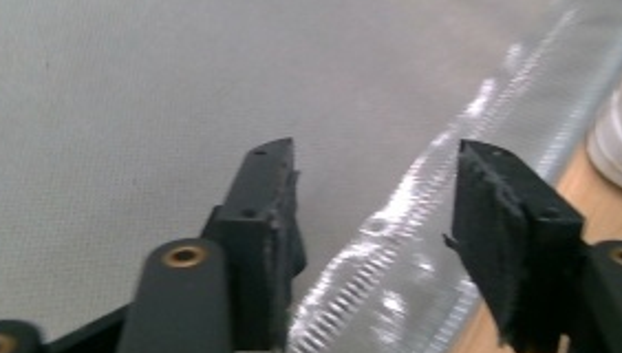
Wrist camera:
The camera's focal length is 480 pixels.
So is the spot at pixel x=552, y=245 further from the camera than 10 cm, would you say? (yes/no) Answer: No
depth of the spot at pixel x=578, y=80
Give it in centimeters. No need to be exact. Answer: Roughly 15 cm
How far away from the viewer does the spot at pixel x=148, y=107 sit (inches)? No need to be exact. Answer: Roughly 6 in
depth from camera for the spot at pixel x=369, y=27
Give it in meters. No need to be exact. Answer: Roughly 0.18 m
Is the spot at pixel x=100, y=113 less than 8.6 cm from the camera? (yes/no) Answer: No
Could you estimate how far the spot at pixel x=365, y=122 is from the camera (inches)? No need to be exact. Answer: Roughly 6 in
